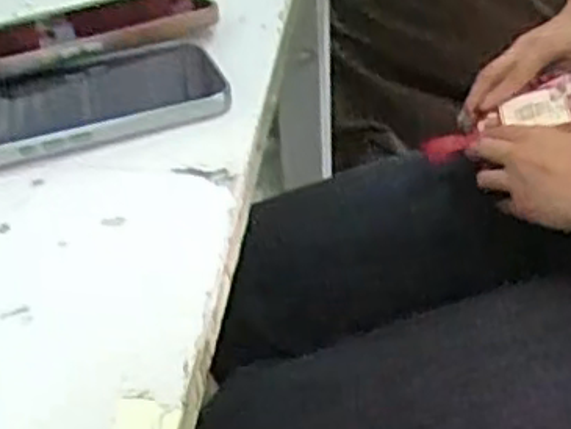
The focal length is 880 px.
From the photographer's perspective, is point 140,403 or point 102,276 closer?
point 140,403

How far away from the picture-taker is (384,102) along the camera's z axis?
3.899ft

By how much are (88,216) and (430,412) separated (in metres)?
0.294

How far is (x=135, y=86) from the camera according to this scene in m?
0.564

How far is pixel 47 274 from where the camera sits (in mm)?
415

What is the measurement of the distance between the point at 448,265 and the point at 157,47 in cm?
27.7

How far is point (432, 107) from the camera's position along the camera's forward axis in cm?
120.0

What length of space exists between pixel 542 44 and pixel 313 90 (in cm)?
41.2

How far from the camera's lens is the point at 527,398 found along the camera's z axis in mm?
598

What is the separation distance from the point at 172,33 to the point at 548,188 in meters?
0.286

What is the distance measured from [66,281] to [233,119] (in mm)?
163

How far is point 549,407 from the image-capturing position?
595 mm

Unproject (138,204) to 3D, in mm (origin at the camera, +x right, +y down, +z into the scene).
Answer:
(-74, -5, 453)

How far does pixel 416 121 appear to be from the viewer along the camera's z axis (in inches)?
48.26

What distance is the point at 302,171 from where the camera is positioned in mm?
1254

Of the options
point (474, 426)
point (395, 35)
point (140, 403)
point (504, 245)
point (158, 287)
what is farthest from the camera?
point (395, 35)

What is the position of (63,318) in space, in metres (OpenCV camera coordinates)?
(-0.097, 0.046, 0.396)

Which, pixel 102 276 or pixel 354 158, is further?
pixel 354 158

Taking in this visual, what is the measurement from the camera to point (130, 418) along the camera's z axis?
13.73 inches

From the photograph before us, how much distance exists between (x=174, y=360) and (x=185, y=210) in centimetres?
9.8

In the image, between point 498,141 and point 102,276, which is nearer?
point 102,276

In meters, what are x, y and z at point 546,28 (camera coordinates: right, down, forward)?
(0.233, -0.166, 0.774)

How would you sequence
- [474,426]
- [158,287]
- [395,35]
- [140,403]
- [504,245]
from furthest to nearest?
[395,35], [504,245], [474,426], [158,287], [140,403]
